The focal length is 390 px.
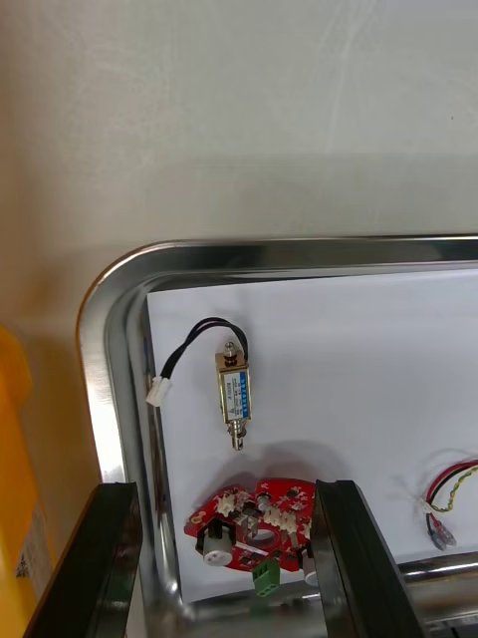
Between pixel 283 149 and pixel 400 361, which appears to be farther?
pixel 400 361

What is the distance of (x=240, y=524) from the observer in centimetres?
21.8

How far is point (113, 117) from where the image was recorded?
0.146 metres

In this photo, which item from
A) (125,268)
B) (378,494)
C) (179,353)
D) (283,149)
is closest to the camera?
(125,268)

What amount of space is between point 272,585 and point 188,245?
0.208m

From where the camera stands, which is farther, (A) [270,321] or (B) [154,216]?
(A) [270,321]

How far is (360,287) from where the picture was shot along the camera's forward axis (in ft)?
0.606

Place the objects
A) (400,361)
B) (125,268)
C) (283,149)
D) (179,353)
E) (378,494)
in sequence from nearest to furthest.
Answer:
1. (125,268)
2. (283,149)
3. (179,353)
4. (400,361)
5. (378,494)

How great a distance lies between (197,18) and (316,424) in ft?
0.622

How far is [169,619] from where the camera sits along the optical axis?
0.232m

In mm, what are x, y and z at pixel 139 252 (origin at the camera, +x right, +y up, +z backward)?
(-31, 20, -137)

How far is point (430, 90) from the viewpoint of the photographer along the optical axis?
0.159 m

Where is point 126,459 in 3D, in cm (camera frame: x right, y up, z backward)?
(-4.5, -6.6, -17.2)

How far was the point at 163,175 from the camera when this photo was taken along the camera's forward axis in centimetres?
15.6

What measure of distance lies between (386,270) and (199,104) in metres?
0.109

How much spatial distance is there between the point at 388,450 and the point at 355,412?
3.8 cm

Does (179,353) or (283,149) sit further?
(179,353)

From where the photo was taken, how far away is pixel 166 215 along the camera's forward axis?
16.2cm

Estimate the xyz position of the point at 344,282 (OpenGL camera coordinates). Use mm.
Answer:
(53, 12, -183)

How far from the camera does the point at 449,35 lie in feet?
0.502

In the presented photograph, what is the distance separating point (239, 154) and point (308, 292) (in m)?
0.068

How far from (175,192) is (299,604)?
26.1cm

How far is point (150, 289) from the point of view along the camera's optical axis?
167 mm
